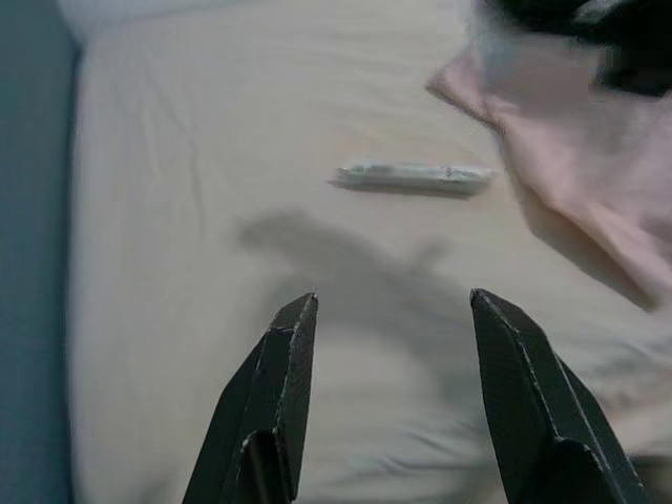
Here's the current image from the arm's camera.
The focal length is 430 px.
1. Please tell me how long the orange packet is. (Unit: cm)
I can't tell, because I don't see any orange packet.
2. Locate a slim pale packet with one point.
(x=412, y=176)
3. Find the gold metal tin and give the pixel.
I can't tell, because I don't see any gold metal tin.
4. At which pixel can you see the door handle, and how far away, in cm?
I can't find the door handle in this picture.
